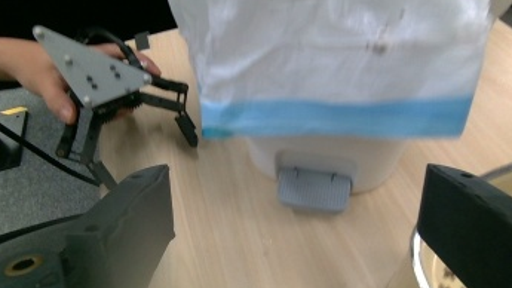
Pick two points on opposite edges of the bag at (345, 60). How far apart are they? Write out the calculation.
True size ≈ 14.9 cm
Edges: (192, 60), (481, 60)
Apparent size = 481 - 192 = 289 px
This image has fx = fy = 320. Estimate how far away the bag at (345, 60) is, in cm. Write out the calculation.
Depth = focal length · true size / apparent size = 320 · 14.9 / 289 = 16.5 cm
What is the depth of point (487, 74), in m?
0.421
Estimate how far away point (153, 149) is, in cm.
38.4
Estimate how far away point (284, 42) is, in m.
0.163
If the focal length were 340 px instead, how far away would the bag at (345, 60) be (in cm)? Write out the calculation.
Depth = focal length · true size / apparent size = 340 · 14.9 / 289 = 17.5 cm
